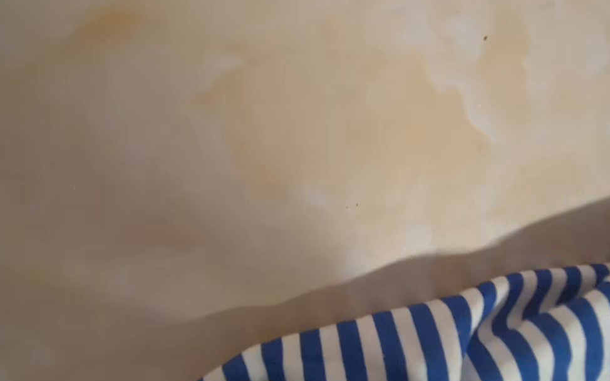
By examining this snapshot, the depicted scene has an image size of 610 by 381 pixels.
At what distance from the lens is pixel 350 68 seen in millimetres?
100

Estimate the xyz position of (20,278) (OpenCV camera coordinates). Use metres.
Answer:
(-0.062, 0.018, 0.097)

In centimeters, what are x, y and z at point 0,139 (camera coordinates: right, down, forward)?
(-6.2, -1.0, 9.1)

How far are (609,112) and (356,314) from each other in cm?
8.9

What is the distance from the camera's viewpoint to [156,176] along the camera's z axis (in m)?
0.097

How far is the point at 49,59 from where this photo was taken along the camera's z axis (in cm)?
9.0

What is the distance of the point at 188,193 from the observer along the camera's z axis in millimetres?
99

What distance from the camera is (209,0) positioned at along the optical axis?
0.092 m

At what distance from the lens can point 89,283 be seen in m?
0.099

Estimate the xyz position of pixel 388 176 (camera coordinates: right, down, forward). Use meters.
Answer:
(0.022, -0.003, 0.106)

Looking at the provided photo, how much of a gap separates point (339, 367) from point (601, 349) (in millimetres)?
70

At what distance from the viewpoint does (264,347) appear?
96mm

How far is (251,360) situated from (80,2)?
7.9 cm

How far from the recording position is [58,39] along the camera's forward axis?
8.9 cm

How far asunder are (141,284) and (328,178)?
1.96 inches

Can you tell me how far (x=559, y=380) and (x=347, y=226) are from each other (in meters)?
0.065

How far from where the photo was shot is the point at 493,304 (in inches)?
4.18

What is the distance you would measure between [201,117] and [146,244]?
0.100 feet
